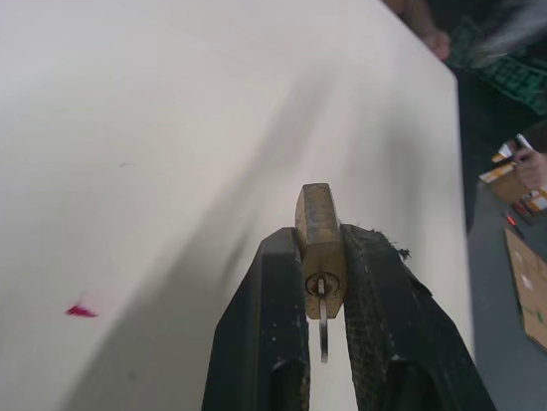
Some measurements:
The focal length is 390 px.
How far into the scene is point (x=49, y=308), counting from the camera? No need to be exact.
Roughly 0.11 m.
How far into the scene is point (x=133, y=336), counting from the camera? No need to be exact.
Roughly 0.12 m.
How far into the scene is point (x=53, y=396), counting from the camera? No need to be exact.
Roughly 0.10 m.
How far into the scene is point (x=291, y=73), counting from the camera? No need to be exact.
Roughly 0.25 m.
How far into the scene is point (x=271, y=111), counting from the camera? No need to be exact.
Roughly 0.22 m.
